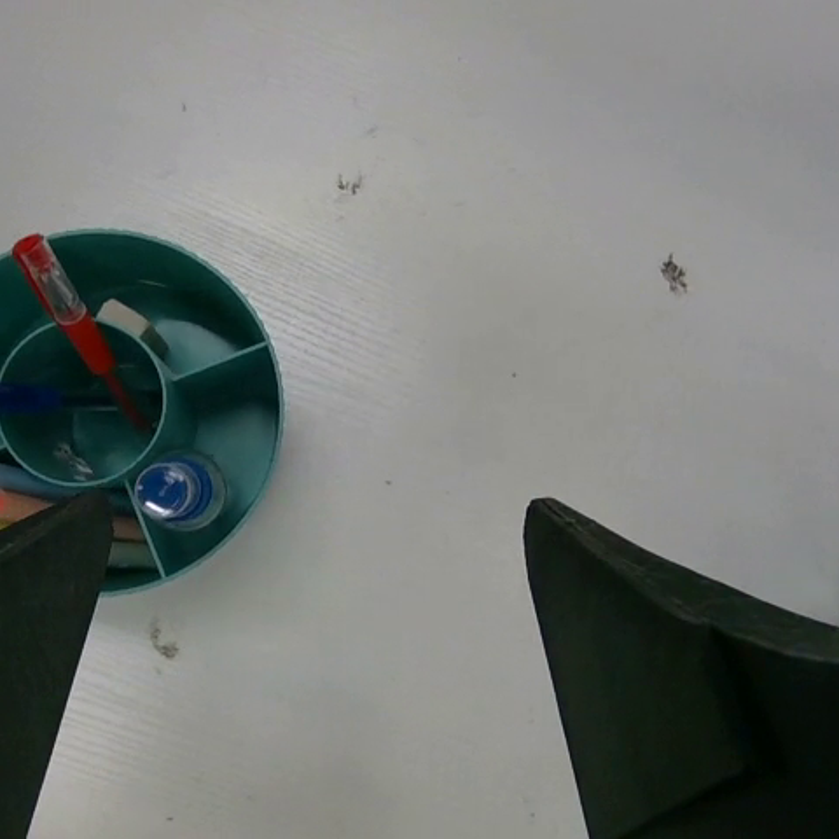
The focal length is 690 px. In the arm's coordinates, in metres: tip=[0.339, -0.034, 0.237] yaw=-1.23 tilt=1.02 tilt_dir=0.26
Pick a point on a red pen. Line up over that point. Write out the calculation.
Red pen: pixel (34, 254)
Spot straight below the gripper: (276, 517)
Gap right in the image ~ -0.082 m
Gap up in the image ~ 0.079 m
Image right, in the arm's axes = (cos(yaw), sin(yaw)) = (cos(-1.23), sin(-1.23)) = (0.334, -0.942)
Image up, in the arm's axes = (-sin(yaw), cos(yaw)) = (0.942, 0.334)
Move = gap right * image right + gap up * image up = -0.082 * (0.334, -0.942) + 0.079 * (0.942, 0.334) = (0.047, 0.104) m
Target = tip + move = (0.339, -0.034) + (0.047, 0.104) = (0.386, 0.070) m
Length of the move = sqrt(0.047**2 + 0.104**2) = 0.114 m
Lined up before moving (within 0.02 m)? 0.114 >= 0.02, so no
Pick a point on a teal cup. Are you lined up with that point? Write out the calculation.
Teal cup: pixel (88, 446)
Spot straight below the gripper: (276, 517)
Gap right in the image ~ -0.090 m
Gap up in the image ~ 0.032 m
Image right, in the arm's axes = (cos(yaw), sin(yaw)) = (cos(-1.23), sin(-1.23)) = (0.334, -0.942)
Image up, in the arm's axes = (-sin(yaw), cos(yaw)) = (0.942, 0.334)
Move = gap right * image right + gap up * image up = -0.090 * (0.334, -0.942) + 0.032 * (0.942, 0.334) = (0.000, 0.095) m
Target = tip + move = (0.339, -0.034) + (0.000, 0.095) = (0.339, 0.061) m
Length of the move = sqrt(0.000**2 + 0.095**2) = 0.095 m
Lined up (within 0.02 m)? 0.095 >= 0.02, so no
